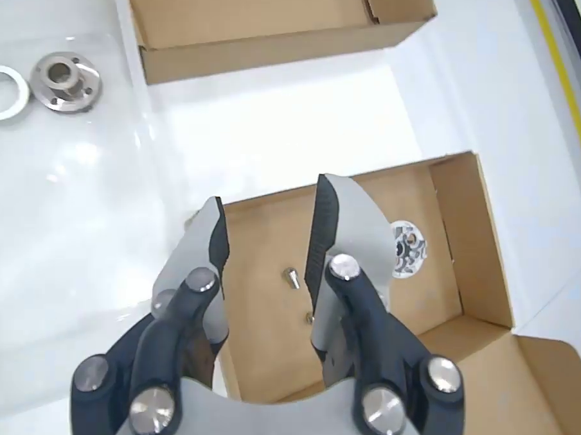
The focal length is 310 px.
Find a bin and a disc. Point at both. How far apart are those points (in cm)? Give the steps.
Bin: at (40, 245), depth ≈ 26.0 cm
Disc: at (409, 248), depth ≈ 31.3 cm
Offset across the image ≈ 33.6 cm
Depth offset = 31.3 − 26.0 = 5.3 cm
Straight-line distance = √(offset across the image² + depth offset²) = √(33.6² + 5.3²) = 34.0 cm
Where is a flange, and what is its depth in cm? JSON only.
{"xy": [66, 81], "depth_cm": 26.6}
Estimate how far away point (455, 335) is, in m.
0.34
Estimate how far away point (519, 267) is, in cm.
129.5
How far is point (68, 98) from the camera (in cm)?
26.9
